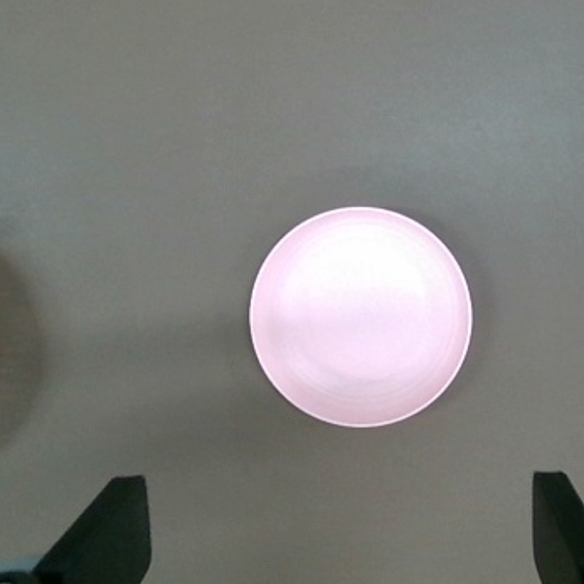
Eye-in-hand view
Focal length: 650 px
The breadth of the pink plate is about twenty centimetres.
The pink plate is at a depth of fifty-nine centimetres.
